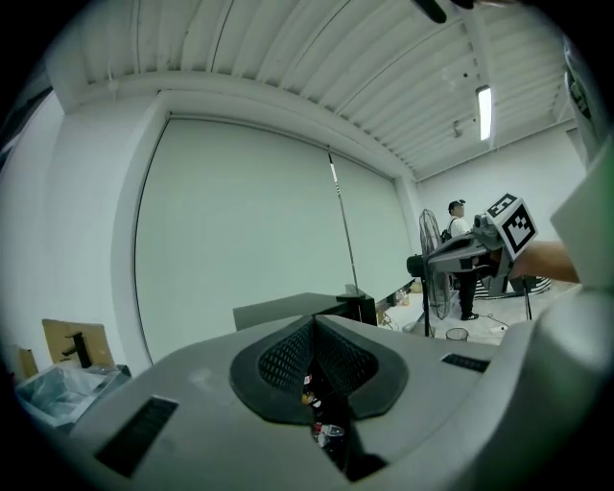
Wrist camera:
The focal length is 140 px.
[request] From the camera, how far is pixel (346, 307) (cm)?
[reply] 44.7cm
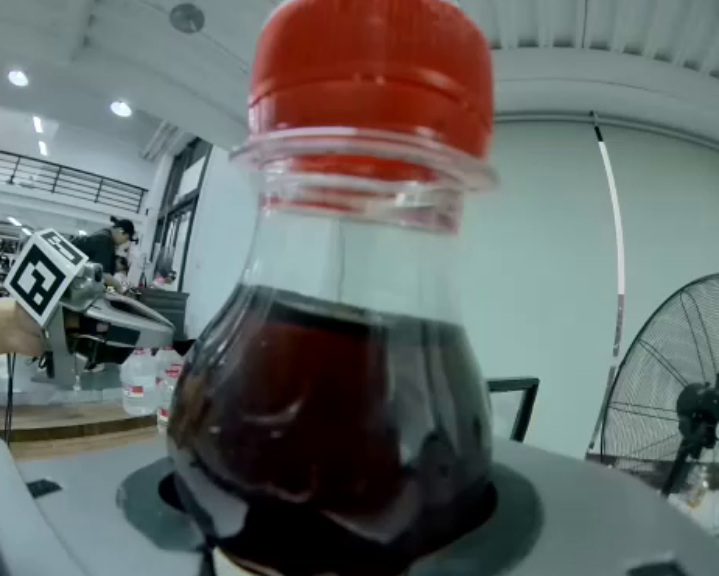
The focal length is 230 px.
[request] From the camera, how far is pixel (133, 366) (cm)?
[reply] 112.2cm
